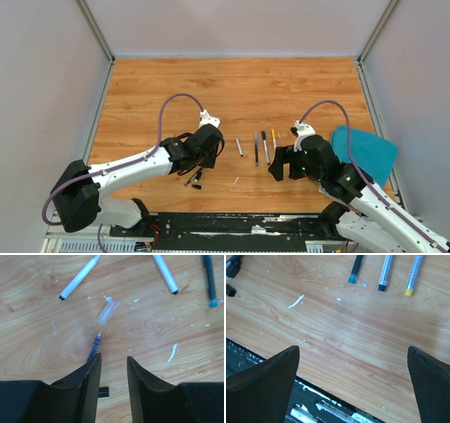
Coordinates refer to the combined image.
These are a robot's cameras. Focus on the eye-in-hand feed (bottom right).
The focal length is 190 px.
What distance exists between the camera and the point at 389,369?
260 millimetres

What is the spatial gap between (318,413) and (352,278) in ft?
0.696

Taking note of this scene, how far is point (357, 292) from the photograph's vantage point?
263mm

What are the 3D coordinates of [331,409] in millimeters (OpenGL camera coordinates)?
(-10, -108, -304)

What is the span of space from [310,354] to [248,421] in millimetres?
221

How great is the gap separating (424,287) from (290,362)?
18.7cm

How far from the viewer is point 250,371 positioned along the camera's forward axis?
0.323 feet

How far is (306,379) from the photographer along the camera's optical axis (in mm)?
314

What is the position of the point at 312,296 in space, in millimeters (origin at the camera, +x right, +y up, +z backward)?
(-38, 65, -290)

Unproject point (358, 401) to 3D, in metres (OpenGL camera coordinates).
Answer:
(0.031, -0.090, -0.284)

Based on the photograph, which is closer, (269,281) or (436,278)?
(436,278)

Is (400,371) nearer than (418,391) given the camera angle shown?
No

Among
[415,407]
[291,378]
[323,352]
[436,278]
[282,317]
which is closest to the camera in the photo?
[291,378]

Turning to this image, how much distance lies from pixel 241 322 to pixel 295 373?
0.825 feet

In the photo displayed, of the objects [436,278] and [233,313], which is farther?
[233,313]

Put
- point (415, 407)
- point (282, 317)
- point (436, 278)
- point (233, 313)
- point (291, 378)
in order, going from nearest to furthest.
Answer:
point (291, 378) → point (436, 278) → point (415, 407) → point (282, 317) → point (233, 313)

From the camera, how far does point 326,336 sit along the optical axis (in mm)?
290

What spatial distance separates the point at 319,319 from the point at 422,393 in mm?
202

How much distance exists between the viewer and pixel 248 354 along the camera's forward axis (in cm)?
35.3

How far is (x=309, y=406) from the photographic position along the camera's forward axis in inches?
12.53

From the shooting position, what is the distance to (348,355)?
280mm

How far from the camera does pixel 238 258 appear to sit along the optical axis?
334 mm

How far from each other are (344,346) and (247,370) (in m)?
0.189
